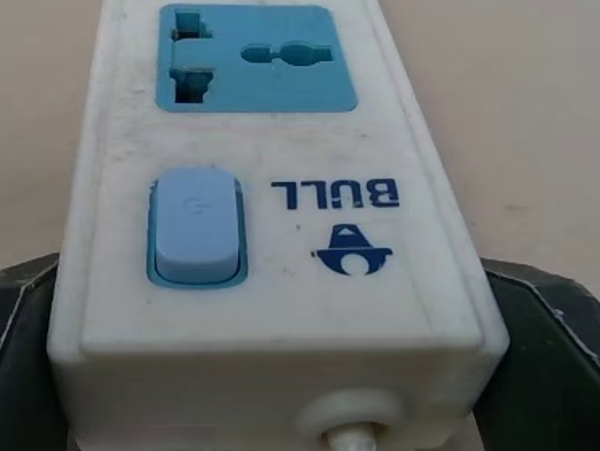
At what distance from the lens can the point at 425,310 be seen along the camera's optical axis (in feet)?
0.251

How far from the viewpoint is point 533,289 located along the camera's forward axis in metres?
0.080

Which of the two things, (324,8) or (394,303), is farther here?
(324,8)

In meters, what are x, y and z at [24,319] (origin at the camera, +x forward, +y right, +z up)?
(0.068, -0.031, -0.011)

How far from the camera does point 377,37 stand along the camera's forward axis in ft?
0.386

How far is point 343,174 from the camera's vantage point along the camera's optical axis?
0.090 m

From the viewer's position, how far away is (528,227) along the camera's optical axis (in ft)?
0.497

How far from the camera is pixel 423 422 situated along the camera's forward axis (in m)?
0.087

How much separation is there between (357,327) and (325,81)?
47 millimetres

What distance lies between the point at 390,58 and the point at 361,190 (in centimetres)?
3.6

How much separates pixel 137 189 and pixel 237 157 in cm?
1.5

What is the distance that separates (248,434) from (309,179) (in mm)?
35

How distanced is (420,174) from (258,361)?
0.122 feet

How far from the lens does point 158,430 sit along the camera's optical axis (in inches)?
3.20

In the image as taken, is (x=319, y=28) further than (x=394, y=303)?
Yes

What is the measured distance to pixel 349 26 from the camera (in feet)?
0.389

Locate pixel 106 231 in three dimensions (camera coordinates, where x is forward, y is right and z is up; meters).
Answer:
(0.078, -0.024, -0.001)

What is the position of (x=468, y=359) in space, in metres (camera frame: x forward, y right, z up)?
(0.077, 0.019, -0.015)

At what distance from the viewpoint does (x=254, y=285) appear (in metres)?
0.075
